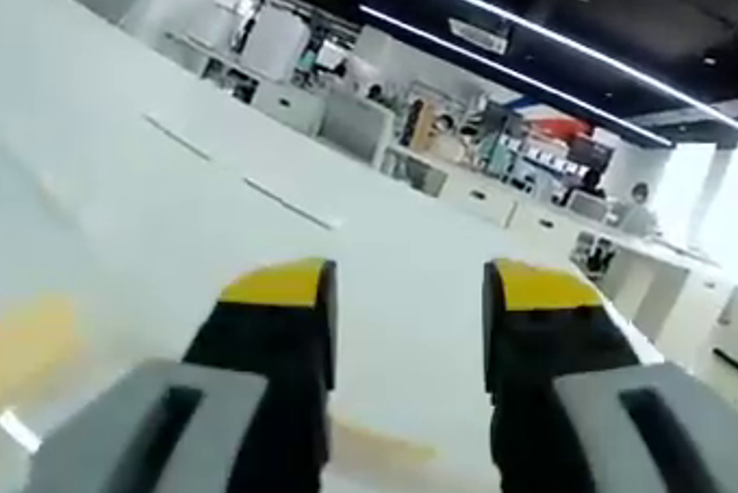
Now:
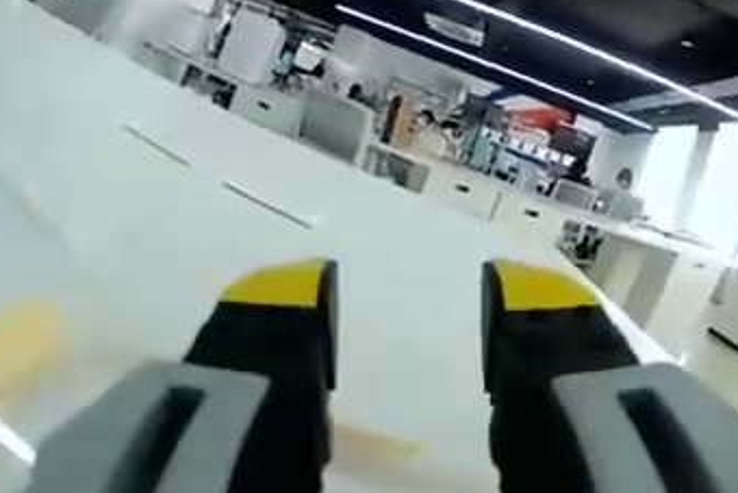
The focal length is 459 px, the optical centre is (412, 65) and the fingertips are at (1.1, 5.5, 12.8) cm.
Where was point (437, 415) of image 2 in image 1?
[442, 418]
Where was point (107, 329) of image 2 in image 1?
[124, 324]
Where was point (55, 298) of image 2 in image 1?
[72, 292]
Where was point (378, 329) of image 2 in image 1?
[385, 330]
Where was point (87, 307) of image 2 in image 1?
[105, 301]
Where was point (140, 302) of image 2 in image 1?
[159, 298]
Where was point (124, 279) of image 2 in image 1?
[143, 274]
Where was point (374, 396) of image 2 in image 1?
[379, 397]
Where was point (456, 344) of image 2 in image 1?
[460, 345]
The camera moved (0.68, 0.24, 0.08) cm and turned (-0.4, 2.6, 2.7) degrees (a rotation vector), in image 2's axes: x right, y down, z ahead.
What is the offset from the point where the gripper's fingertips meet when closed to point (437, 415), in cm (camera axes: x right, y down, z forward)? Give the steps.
Match in image 1: (442, 418)
Lens distortion: too large to triangulate
Estimated depth ≈ 20.3 cm
Right of the camera ≈ 1.4 cm
Down from the camera ≈ 19.8 cm
Offset = (right, down, depth) - fingertips = (1.4, 19.8, 20.3) - (1.1, 5.5, 12.8) = (0.3, 14.3, 7.5) cm
Would the fingertips close on that exact spot? no
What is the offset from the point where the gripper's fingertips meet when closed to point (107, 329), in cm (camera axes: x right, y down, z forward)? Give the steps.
Match in image 1: (124, 324)
Lens distortion: too large to triangulate
Estimated depth ≈ 15.8 cm
Right of the camera ≈ -14.9 cm
Down from the camera ≈ 12.8 cm
Offset = (right, down, depth) - fingertips = (-14.9, 12.8, 15.8) - (1.1, 5.5, 12.8) = (-16.0, 7.3, 3.0) cm
Would the fingertips close on that exact spot? no
